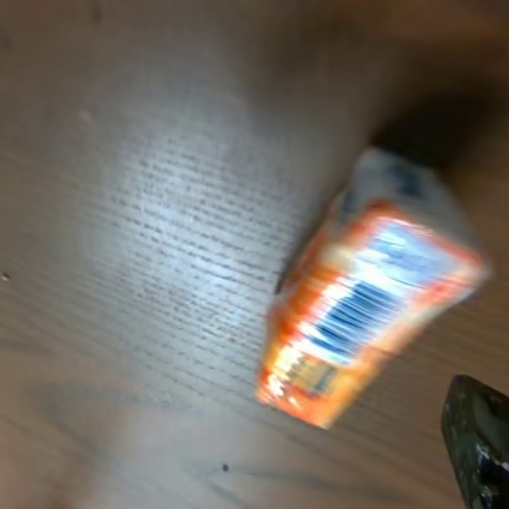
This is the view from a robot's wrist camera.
The package at <390, 263>, left or right of the fingertips, and how much (millimeters)? No need to be exact. Say it as you would aloud.

Right: forty-four millimetres

For the gripper to line up with the package at <390, 263>, what vertical move in the end effector's frame is needed (millimeters)? No need to be exact. Say it as you would aloud.

Up: twenty-four millimetres

Quick check: fingertips to the package at <390, 263>, along the approach axis, how far (millimeters)? No need to be exact. Say it as you would aloud.

Twenty-five millimetres

